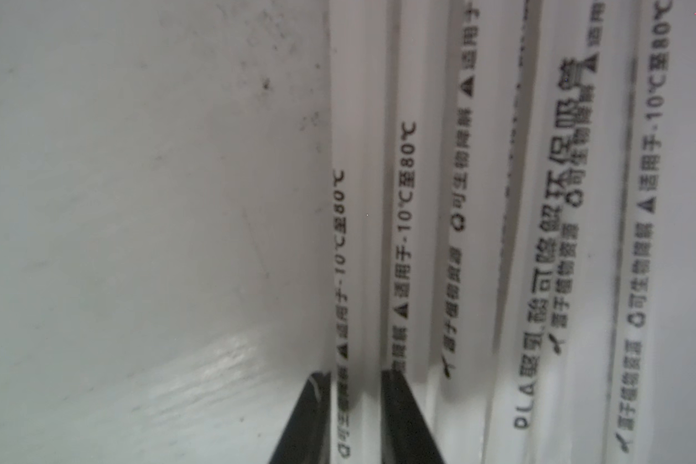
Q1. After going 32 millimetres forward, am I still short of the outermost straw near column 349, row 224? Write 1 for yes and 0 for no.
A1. 0

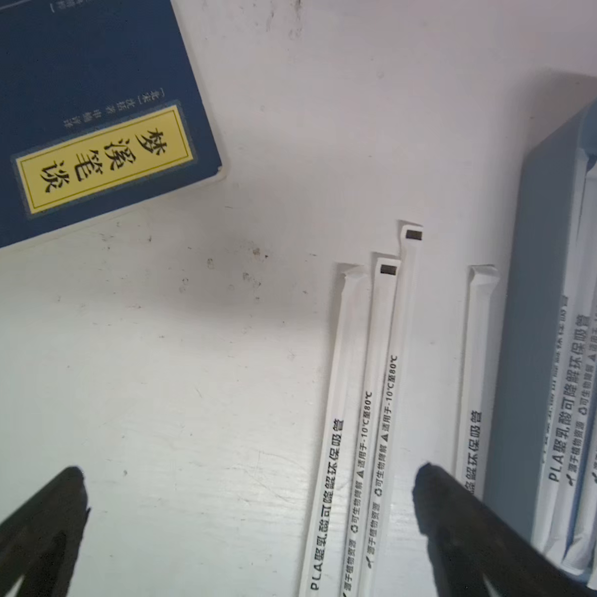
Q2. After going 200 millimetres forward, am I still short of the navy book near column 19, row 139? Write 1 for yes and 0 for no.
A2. 0

